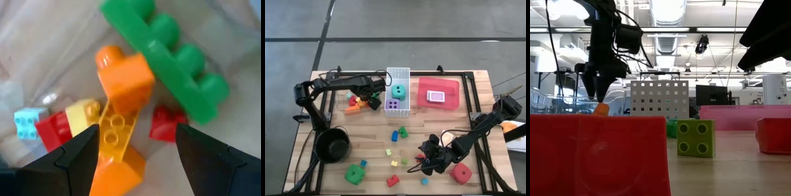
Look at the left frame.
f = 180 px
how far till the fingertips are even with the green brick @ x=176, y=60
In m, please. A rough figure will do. I'd say 0.04 metres.
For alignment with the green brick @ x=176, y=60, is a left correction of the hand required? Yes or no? no
